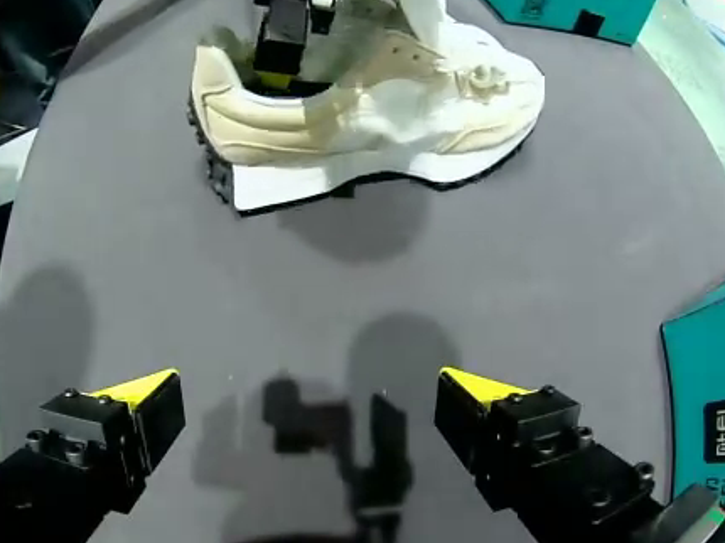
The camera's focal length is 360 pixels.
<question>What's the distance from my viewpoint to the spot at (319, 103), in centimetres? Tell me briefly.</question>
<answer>The spot at (319, 103) appears at a camera distance of 18.7 centimetres.</answer>
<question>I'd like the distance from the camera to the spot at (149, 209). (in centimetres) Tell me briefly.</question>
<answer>The depth of the spot at (149, 209) is 25.0 centimetres.</answer>
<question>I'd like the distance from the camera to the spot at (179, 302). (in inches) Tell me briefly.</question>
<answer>The distance from the camera to the spot at (179, 302) is 9.0 inches.</answer>
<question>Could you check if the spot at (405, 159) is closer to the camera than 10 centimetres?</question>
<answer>No.</answer>
